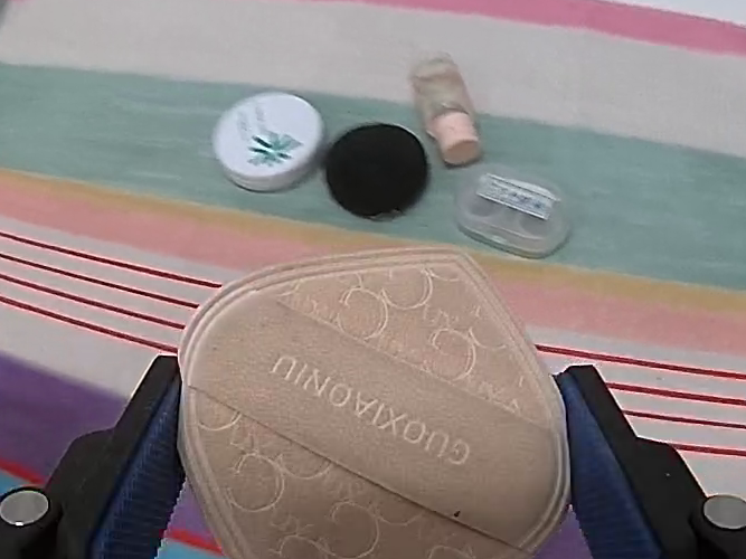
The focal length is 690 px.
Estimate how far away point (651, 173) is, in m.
0.340
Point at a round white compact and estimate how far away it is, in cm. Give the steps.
Position in the image: (270, 141)
Edge pixels: (223, 169), (318, 112)
Span in the image = √((318 − 223)² + (169 − 112)²) = 111 px
Real span ≈ 5.8 cm
Distance from the camera = focal length × real span ÷ span in the image = 690 × 5.8 ÷ 111 = 36.1 cm
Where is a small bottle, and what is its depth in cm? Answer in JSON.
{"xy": [445, 119], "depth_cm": 34.5}
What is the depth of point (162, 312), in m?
0.318
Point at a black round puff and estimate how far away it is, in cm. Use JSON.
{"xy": [375, 172], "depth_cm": 34.6}
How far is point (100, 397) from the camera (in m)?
0.295
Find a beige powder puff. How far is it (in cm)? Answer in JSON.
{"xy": [366, 432], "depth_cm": 10.4}
